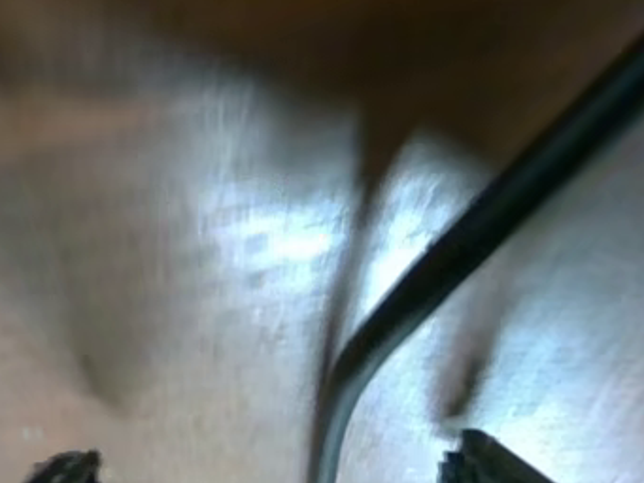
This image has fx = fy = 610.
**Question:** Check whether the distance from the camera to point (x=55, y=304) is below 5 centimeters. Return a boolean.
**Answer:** False

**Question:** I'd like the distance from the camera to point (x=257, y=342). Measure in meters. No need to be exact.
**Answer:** It's about 0.09 meters away.

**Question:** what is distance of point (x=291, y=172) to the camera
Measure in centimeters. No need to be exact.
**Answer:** Roughly 7 centimeters from the viewpoint.

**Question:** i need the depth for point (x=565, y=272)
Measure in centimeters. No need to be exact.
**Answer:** Around 8 centimeters.

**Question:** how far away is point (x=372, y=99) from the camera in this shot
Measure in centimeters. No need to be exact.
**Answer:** It's about 6 centimeters away.

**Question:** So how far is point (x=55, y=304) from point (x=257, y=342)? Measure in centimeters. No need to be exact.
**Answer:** approx 3 centimeters

